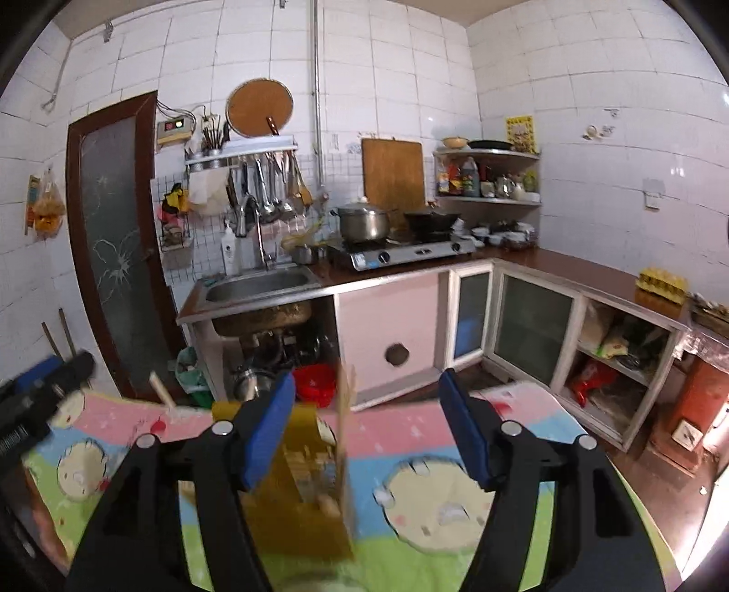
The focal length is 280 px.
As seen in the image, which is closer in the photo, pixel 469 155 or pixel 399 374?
pixel 399 374

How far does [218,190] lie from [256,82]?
2.207 feet

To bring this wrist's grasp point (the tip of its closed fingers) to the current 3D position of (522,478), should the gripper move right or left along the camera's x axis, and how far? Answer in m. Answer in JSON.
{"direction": "right", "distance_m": 0.037}

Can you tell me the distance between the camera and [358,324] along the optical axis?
1.229 m

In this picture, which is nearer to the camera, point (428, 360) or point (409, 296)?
point (409, 296)

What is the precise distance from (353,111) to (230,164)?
30.93 inches

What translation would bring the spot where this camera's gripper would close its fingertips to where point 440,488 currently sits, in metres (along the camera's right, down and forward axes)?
(0.090, 0.195, 0.148)

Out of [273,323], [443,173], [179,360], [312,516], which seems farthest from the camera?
[443,173]

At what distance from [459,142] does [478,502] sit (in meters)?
1.873

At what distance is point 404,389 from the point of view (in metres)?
1.428

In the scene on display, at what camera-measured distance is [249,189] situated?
124.7 centimetres

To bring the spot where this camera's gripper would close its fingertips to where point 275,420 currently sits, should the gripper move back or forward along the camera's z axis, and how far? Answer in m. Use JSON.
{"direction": "back", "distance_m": 0.038}

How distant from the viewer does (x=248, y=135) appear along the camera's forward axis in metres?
1.202

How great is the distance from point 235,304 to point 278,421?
946 millimetres

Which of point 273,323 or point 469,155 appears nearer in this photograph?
point 273,323

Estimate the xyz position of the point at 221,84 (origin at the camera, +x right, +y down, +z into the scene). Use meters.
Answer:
(-0.783, -1.171, 1.036)

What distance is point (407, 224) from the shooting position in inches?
61.69

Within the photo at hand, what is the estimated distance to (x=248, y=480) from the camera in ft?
0.200

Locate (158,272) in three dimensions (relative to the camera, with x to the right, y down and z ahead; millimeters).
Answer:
(-1133, -146, 1231)

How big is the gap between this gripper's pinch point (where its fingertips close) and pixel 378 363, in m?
1.267

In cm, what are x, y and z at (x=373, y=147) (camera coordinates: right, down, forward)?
(4.7, -91.0, 151.5)

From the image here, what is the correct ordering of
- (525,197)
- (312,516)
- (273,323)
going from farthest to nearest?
1. (525,197)
2. (273,323)
3. (312,516)

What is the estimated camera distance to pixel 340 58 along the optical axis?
48.98 inches

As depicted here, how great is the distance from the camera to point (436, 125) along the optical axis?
5.437ft

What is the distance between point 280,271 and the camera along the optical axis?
1326mm

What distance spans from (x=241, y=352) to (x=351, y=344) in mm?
754

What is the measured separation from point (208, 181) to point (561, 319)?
5.849 ft
